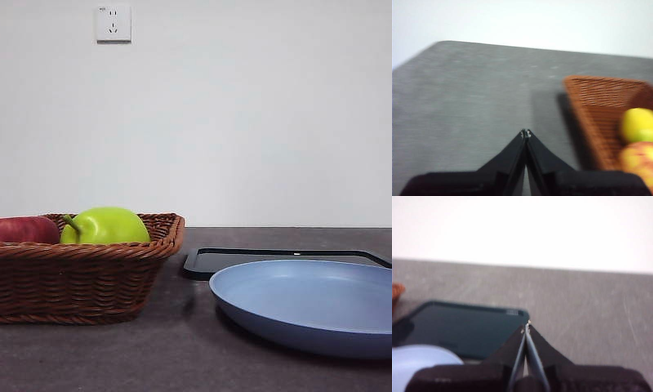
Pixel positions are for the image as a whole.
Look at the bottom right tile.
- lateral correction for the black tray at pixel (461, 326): left
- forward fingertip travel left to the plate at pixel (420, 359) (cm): 11
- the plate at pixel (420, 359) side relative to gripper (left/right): left
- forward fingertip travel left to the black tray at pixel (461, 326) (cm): 23
